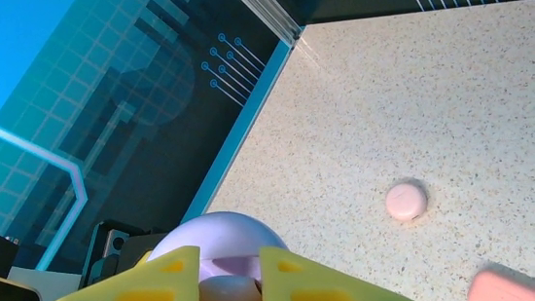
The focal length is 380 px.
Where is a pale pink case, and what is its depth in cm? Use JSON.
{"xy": [406, 201], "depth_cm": 47.3}
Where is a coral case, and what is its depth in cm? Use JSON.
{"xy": [503, 296], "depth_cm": 35.9}
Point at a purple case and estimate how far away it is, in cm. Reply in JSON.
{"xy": [214, 233], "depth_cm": 10.0}
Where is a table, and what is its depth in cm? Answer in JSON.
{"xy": [418, 101], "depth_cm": 55.5}
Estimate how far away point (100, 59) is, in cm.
68.8
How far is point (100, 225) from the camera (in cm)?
17.8
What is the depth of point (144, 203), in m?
0.77
